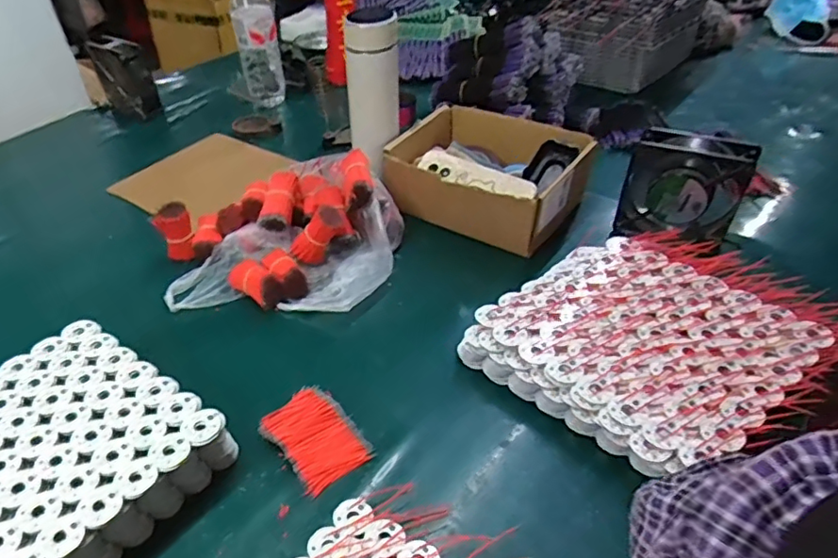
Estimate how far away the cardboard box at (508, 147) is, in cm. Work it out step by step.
Edge pixels: (384, 148), (582, 198)
True size ≈ 26.7 cm
Apparent size = √((582 − 384)² + (198 − 148)²) = 204 px
Focal length ≈ 570 px
Distance from the camera = focal length × true size / apparent size = 570 × 26.7 / 204 = 74.6 cm
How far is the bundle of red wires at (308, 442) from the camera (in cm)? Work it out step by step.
Edge pixels: (292, 396), (349, 473)
True size ≈ 8.7 cm
Apparent size = √((349 − 292)² + (473 − 396)²) = 96 px
Distance from the camera = focal length × true size / apparent size = 570 × 8.7 / 96 = 51.7 cm
